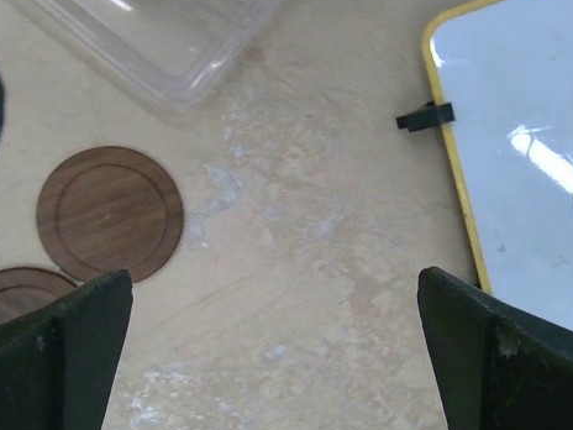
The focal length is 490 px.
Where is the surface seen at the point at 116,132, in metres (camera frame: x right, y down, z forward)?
(-0.109, -0.053, 0.311)

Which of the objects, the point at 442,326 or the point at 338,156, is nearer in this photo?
the point at 442,326

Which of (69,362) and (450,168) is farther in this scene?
(450,168)

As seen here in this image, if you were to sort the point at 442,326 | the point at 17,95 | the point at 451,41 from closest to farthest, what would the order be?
the point at 442,326 < the point at 17,95 < the point at 451,41

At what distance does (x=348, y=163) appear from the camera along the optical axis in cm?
35.3

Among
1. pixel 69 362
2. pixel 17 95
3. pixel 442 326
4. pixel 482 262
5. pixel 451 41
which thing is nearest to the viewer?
pixel 69 362

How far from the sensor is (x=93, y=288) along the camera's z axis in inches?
4.79

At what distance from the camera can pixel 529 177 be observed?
0.33m

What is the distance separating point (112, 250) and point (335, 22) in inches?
8.56

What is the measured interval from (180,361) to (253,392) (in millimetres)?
58

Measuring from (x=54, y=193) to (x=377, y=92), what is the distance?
230mm

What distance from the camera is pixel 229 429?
0.34 m

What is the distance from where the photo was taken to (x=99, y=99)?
30.6 cm

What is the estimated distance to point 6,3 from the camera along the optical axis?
289 mm

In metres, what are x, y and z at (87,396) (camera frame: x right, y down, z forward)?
(-0.048, 0.043, 0.113)

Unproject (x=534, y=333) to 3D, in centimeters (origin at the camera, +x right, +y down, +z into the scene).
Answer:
(4.7, 2.2, 9.2)

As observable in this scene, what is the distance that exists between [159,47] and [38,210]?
0.13 m

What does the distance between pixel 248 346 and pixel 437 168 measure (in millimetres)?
194

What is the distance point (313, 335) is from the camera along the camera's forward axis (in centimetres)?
35.5

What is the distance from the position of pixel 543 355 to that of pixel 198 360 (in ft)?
0.94

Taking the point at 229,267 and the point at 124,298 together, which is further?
the point at 229,267

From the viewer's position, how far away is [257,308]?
0.34 meters

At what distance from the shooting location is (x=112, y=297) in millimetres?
133
